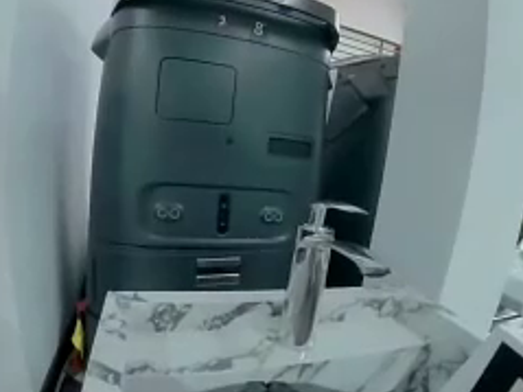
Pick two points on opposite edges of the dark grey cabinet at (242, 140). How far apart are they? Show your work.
True size ≈ 50.5 cm
Endpoints: (98, 135), (323, 144)
Size in the image = √((323 − 98)² + (144 − 135)²) = 225 px
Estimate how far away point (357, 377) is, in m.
0.387
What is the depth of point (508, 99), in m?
0.492
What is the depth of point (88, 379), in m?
0.222
